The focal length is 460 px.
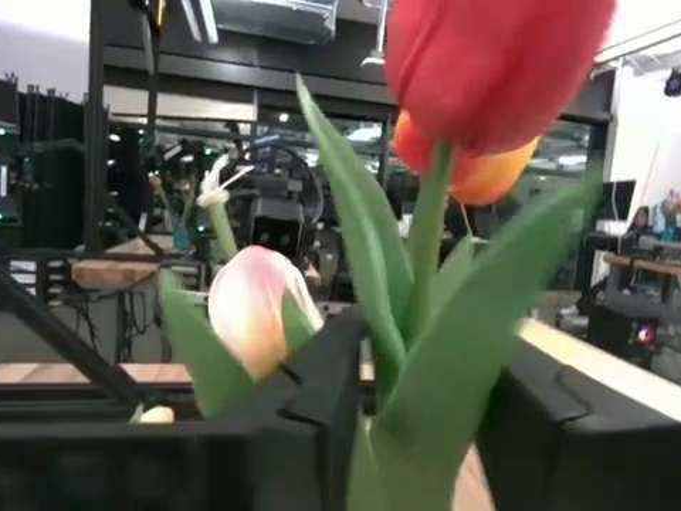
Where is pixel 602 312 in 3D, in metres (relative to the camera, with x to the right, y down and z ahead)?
(1.830, 0.402, 3.088)

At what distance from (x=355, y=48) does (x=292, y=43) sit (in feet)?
2.072

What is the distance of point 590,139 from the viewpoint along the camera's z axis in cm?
492.1

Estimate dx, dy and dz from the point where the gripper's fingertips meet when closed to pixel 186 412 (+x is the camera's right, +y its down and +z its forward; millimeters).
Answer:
(-199, 167, 449)

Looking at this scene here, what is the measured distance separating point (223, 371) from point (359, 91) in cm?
497.8

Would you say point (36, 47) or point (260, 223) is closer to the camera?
point (260, 223)

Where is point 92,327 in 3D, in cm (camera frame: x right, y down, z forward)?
(-82.5, 24.0, 159.8)

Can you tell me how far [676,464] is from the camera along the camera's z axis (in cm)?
3.8

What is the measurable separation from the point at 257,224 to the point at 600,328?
3.292 meters

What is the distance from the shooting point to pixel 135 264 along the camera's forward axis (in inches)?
60.42

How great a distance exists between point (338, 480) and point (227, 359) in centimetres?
3.4

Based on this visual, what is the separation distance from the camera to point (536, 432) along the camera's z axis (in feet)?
0.206

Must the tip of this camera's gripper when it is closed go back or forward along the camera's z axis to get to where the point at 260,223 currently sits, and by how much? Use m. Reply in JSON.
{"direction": "forward", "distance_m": 0.337}

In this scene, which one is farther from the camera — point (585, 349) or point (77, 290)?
point (77, 290)

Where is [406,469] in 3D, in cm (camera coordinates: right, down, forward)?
(1.3, 4.3, 9.1)

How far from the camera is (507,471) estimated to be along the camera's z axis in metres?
0.074

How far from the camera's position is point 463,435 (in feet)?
0.284

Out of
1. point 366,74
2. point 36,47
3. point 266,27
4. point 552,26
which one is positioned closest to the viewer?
point 552,26

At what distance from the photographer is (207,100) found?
4.739 metres

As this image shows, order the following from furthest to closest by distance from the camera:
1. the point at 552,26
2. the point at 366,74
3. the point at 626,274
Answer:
the point at 366,74, the point at 626,274, the point at 552,26

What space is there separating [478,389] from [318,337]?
0.100 ft

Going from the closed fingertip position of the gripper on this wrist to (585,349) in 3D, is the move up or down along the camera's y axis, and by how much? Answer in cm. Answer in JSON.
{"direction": "down", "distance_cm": 7.7}

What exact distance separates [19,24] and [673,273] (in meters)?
4.983

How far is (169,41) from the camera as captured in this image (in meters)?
4.547

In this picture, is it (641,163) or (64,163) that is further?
(641,163)

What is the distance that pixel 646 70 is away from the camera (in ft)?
15.388

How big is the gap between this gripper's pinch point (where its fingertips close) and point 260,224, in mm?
353
